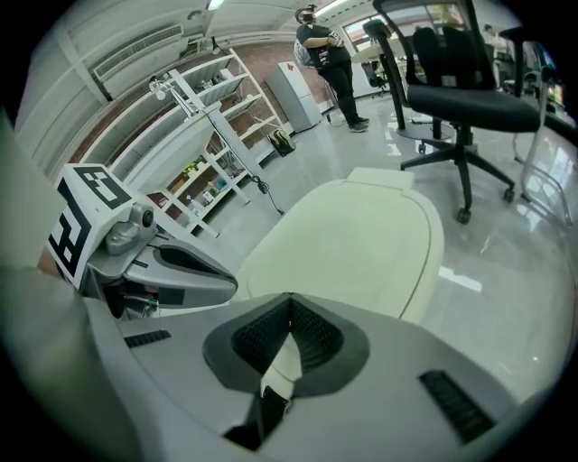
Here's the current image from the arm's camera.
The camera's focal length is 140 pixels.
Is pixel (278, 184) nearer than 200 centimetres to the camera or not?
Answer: yes
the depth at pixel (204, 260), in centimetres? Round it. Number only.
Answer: 14
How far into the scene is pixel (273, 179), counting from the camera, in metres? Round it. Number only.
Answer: 1.51
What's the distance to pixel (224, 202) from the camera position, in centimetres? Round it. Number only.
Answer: 196
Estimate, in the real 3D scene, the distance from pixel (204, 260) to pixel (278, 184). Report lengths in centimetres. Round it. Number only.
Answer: 130
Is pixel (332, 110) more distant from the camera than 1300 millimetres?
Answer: yes
